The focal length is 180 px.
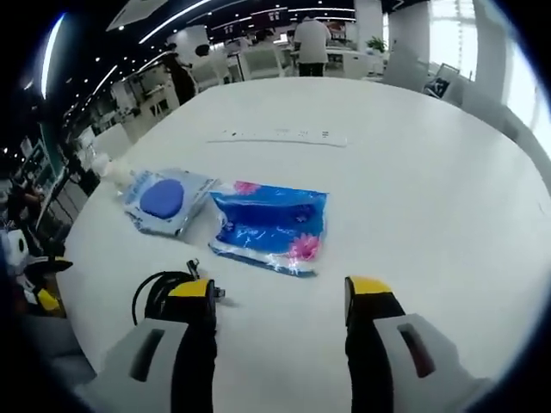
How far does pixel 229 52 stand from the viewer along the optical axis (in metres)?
2.394

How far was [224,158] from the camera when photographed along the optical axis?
32.3cm

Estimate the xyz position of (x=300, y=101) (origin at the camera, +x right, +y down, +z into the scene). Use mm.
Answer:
(66, -301, 469)

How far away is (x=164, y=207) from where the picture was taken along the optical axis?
0.248 meters

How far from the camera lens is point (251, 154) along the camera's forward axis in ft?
1.041

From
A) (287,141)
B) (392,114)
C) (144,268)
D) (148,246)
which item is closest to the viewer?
(144,268)

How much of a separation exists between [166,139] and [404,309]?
0.650 meters

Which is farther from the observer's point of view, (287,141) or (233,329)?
(287,141)

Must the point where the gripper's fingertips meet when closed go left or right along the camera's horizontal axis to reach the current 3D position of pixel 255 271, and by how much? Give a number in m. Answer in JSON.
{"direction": "left", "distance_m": 0.035}

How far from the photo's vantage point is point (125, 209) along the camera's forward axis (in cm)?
26.2

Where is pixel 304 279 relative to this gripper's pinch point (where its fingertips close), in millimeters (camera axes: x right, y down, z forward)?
(14, 19, 40)

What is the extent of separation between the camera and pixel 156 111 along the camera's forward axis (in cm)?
357.8

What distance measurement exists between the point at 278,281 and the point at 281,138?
0.876 feet

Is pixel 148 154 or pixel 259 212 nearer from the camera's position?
pixel 259 212

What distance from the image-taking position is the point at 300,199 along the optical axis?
174 mm

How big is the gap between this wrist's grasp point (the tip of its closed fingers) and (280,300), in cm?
4.9

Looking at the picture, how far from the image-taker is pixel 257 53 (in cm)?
160.7

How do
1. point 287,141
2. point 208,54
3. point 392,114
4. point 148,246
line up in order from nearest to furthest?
point 148,246 → point 287,141 → point 392,114 → point 208,54

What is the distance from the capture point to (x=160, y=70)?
2.977m

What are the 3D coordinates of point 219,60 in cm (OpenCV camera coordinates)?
(-100.6, -247.8, 229.4)

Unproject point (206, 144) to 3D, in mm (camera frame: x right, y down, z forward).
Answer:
(-164, -134, 375)

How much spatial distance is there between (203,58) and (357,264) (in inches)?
120.73

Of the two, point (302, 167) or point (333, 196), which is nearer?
point (333, 196)

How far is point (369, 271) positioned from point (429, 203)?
0.144m

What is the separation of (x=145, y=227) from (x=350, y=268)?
296 millimetres

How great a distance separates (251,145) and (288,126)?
9.8 cm

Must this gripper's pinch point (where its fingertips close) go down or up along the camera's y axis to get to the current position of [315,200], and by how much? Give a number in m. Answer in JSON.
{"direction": "up", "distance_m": 0.059}
